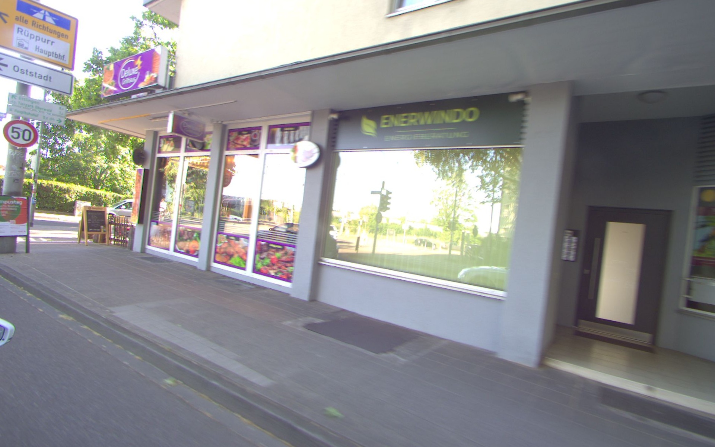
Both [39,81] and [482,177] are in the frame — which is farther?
[39,81]

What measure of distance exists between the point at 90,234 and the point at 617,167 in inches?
515

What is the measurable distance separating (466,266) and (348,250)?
2168mm

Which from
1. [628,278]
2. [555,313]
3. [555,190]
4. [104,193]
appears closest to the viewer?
[555,190]

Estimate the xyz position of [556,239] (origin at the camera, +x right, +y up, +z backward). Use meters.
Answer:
(2.31, -0.06, -4.31)

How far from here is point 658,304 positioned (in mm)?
5748

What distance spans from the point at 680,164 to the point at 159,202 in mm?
11184

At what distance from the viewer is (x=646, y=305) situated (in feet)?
19.1

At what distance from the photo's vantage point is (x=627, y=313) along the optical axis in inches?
236

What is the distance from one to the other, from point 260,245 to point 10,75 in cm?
649

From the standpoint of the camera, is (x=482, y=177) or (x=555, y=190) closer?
(x=555, y=190)

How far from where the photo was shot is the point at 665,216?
5.77 m

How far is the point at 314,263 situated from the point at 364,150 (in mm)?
1985

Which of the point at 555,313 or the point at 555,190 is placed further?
the point at 555,313

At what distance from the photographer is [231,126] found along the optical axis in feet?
25.9

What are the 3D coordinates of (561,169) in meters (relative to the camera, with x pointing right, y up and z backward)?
(2.28, 0.70, -4.14)

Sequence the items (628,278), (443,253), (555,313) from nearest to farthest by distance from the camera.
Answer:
(555,313) → (443,253) → (628,278)

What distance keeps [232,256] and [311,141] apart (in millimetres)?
2943

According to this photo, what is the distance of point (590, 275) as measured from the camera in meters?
6.28

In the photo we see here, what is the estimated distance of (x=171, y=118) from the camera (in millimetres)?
7158

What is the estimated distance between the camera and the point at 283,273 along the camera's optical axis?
6725 millimetres

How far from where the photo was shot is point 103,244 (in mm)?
11589

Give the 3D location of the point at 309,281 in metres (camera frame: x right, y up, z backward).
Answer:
(-0.83, -0.77, -6.20)
